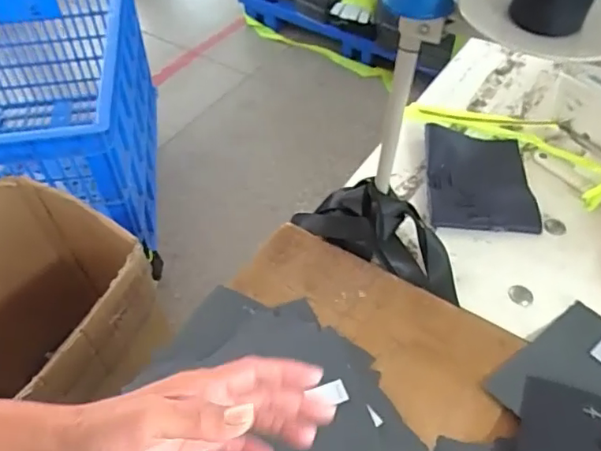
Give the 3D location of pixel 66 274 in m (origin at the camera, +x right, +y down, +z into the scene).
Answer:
(-0.465, 0.098, 1.083)

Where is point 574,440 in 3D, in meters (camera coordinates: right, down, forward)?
(0.233, 0.182, 0.462)

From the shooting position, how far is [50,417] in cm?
29.7

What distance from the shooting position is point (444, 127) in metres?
0.754

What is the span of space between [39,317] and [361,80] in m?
1.726

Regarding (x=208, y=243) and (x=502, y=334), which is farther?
(x=208, y=243)

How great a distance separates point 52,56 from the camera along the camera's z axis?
7.631 feet

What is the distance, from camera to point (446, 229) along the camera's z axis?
25.26 inches

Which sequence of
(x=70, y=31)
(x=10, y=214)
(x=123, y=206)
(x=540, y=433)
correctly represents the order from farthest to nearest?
(x=70, y=31) → (x=123, y=206) → (x=10, y=214) → (x=540, y=433)

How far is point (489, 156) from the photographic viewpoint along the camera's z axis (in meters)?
0.714

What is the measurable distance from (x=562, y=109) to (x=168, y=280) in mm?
1369

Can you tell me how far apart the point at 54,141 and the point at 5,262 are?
258mm

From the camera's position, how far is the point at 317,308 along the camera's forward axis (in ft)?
1.849

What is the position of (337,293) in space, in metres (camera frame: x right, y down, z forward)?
(0.039, 0.072, 0.575)

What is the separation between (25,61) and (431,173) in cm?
223.0

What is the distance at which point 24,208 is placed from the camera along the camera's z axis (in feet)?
3.394

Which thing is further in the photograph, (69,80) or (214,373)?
(69,80)

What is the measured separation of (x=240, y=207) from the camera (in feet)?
6.475

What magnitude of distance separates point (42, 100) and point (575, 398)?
248.5 cm

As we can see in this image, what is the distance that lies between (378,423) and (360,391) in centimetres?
3.3

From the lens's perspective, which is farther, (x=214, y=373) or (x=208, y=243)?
(x=208, y=243)

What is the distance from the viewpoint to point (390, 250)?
0.615 meters

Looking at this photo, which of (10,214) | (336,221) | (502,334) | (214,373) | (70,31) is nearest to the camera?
(214,373)
